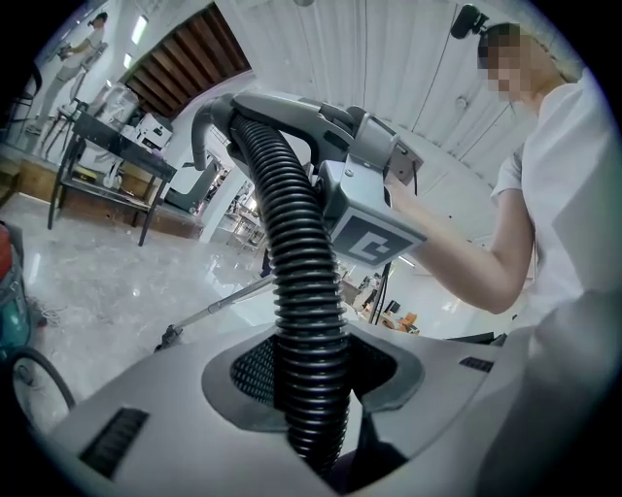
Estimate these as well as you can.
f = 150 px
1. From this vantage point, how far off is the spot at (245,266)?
The camera is separated from the spot at (245,266) by 2.59 m.
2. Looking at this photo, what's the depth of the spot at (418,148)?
The z-distance from the camera to the spot at (418,148) is 1.36 m.
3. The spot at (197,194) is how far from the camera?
The camera is separated from the spot at (197,194) by 2.05 m.
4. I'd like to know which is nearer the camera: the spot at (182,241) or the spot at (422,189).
From the camera's viewpoint, the closer of the spot at (182,241) and the spot at (422,189) is the spot at (182,241).
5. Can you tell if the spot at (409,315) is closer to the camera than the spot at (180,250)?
no
